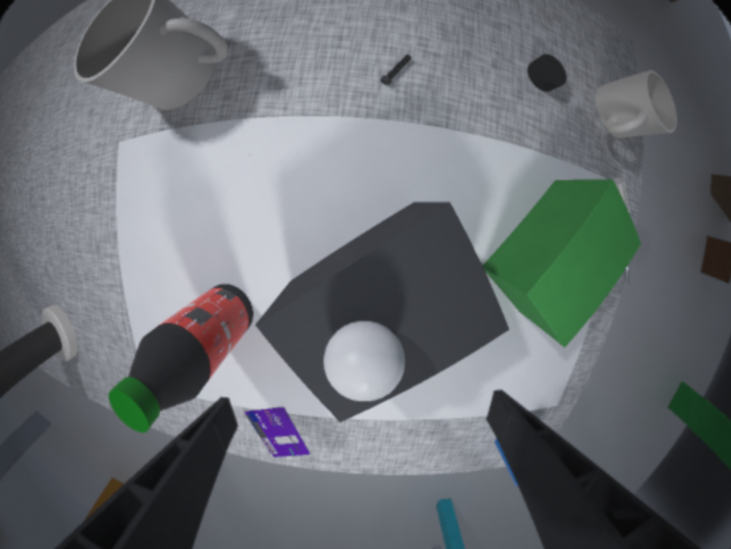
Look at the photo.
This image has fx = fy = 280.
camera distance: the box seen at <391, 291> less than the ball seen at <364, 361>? nope
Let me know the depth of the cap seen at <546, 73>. 17.4 cm
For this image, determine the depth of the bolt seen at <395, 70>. 19.1 cm
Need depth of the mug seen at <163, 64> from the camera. 12.8 cm
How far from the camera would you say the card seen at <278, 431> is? 28.5 cm
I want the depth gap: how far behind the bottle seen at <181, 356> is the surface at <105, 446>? 99.3 cm
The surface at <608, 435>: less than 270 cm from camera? yep
